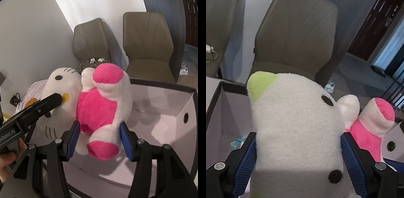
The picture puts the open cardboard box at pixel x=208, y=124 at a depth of 0.12 m.
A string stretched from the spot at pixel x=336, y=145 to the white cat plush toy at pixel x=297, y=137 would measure 0.03 m.
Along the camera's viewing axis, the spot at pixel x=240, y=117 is 0.19 m out.
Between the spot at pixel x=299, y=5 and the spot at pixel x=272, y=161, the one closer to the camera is the spot at pixel x=272, y=161.
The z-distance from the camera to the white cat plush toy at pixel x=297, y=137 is 0.09 m.
